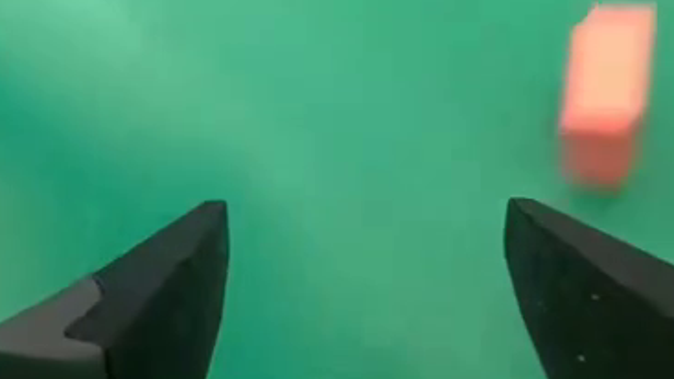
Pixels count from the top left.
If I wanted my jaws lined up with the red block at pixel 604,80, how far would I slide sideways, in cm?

Something like 5.6cm right.

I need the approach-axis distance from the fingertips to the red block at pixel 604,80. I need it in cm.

3.1cm along the approach axis.

